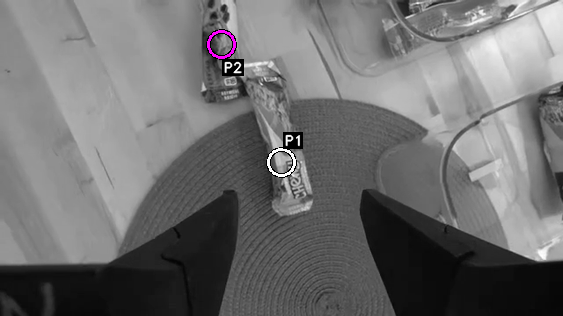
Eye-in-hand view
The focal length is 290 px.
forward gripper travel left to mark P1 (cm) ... 12.4
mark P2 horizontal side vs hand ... left
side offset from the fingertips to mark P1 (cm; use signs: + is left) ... +0.9
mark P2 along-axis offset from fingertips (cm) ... 15.7
